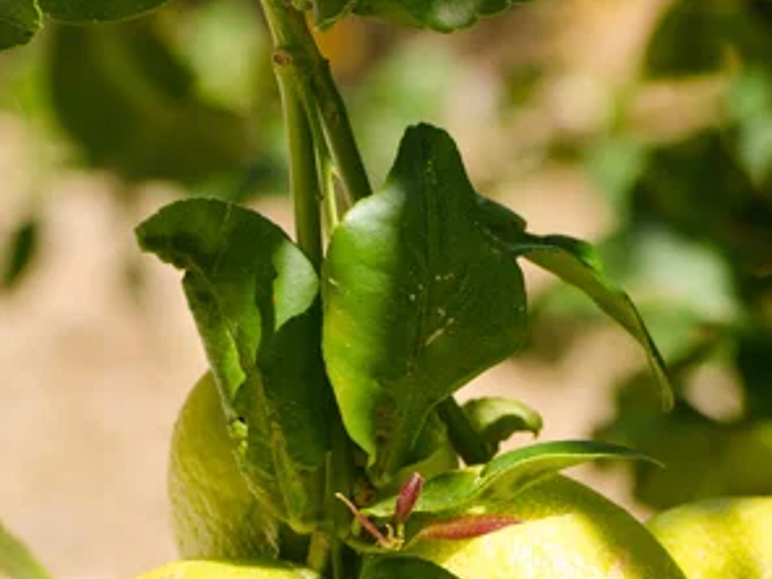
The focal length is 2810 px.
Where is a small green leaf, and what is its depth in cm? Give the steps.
Position in the image: (415, 301)
Edge pixels: (382, 481), (444, 134)
Apparent span = sqrt((444 - 382)**2 + (481 - 134)**2) = 352 px
Actual span ~ 6.5 cm
Depth = focal length * actual span / apparent span = 2810 * 6.5 / 352 = 51.9 cm
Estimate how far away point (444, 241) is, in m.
0.52
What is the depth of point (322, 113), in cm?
52.0
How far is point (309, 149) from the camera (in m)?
0.52
